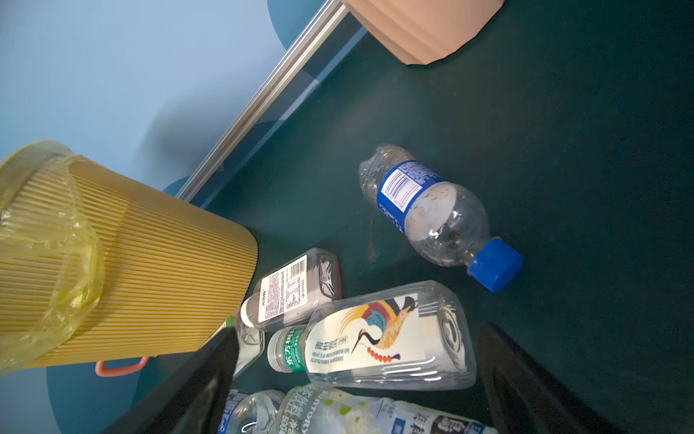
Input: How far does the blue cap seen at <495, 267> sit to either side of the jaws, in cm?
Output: 9.4 cm right
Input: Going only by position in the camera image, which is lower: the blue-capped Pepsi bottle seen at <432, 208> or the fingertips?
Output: the fingertips
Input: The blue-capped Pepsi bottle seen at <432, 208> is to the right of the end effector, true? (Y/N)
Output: Y
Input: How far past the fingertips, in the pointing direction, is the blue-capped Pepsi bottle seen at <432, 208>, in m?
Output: 0.096 m
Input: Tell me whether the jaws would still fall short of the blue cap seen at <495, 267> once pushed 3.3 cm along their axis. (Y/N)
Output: Y
